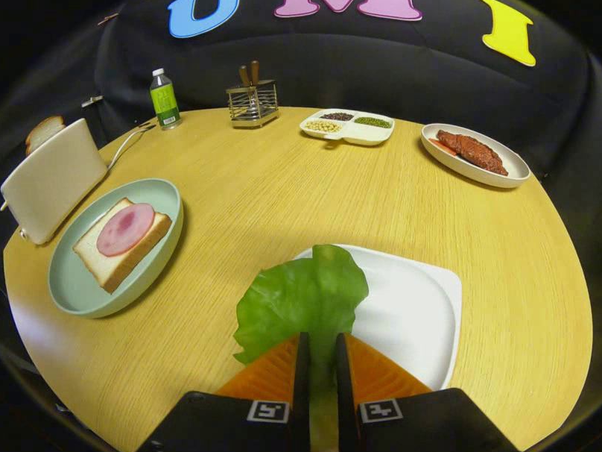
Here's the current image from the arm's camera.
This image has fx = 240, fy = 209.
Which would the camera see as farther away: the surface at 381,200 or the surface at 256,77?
The surface at 256,77
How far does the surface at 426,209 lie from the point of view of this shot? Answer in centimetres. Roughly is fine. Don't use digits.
Twenty-five centimetres
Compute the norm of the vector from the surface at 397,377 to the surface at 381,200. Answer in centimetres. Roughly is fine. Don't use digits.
Twenty-two centimetres
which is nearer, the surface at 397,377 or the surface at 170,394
The surface at 397,377
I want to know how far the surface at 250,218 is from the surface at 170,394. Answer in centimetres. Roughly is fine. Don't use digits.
Twenty-one centimetres
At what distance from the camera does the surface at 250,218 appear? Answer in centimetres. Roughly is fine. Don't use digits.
Twenty-six centimetres
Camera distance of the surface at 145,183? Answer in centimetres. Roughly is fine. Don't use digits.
Twenty-seven centimetres
